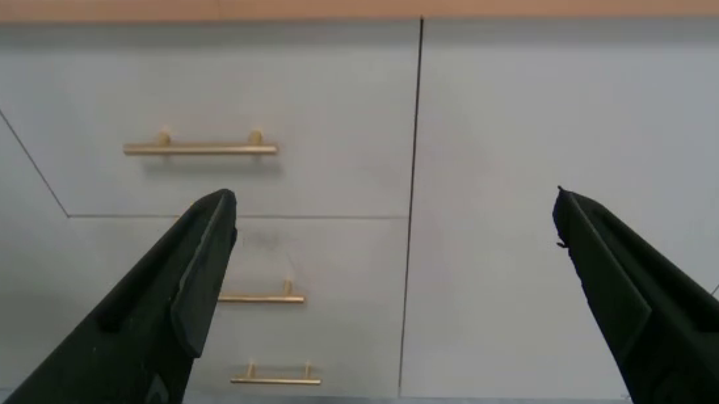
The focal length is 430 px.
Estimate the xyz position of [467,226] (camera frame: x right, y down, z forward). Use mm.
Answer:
(120, 27, 473)

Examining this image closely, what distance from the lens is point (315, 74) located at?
0.36 m

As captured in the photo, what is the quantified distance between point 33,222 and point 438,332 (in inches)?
20.85

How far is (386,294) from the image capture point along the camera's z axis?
1.817 feet

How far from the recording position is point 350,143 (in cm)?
40.9

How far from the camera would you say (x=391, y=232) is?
1.582ft

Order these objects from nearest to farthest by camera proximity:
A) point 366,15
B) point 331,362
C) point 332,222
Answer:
point 366,15 < point 332,222 < point 331,362

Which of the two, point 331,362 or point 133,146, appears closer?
point 133,146

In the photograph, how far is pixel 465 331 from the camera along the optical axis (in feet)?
1.98

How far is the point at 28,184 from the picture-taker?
463 mm

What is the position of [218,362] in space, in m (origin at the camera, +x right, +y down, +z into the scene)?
(-0.227, 0.260, 0.686)

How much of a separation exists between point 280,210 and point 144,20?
21.7cm

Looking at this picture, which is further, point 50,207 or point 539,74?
point 50,207

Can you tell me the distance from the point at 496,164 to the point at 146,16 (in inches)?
12.76

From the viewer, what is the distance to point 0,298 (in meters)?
0.61

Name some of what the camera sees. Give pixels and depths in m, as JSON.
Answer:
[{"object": "drawer fronts", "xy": [198, 122], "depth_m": 0.400}]

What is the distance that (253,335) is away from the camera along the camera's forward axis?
62.8cm

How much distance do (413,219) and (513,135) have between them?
0.14 m
